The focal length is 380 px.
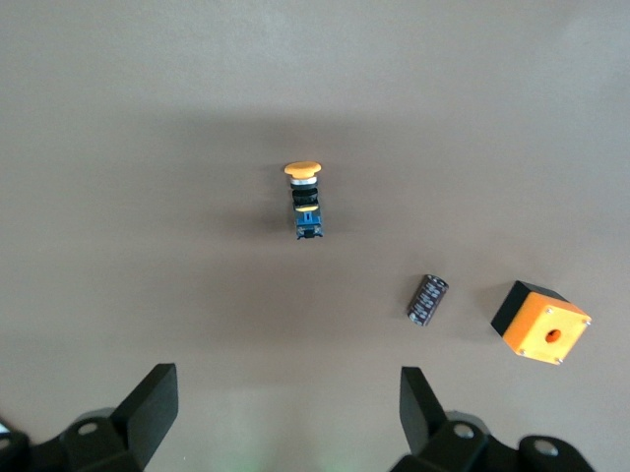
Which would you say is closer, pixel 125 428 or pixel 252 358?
pixel 125 428

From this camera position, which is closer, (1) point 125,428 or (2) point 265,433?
(1) point 125,428

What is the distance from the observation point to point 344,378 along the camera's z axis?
0.547 m

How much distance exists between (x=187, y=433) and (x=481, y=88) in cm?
59.9

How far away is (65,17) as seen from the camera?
1.125ft

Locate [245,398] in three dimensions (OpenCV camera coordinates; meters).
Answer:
(-0.102, 0.230, 0.541)

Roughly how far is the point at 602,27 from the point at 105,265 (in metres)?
0.603

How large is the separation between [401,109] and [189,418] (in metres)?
0.502

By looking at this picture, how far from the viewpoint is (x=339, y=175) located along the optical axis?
0.429 meters

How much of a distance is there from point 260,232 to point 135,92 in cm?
19.2

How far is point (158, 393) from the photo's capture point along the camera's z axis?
0.133 m

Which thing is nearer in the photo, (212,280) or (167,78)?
(167,78)

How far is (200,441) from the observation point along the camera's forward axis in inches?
22.21

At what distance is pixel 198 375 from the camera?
517mm

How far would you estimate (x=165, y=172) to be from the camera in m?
0.406

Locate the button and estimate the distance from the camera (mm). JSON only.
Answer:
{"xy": [305, 202], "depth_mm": 407}

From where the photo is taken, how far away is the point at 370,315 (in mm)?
508

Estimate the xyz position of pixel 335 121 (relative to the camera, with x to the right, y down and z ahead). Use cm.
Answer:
(1.9, -12.4, 40.5)
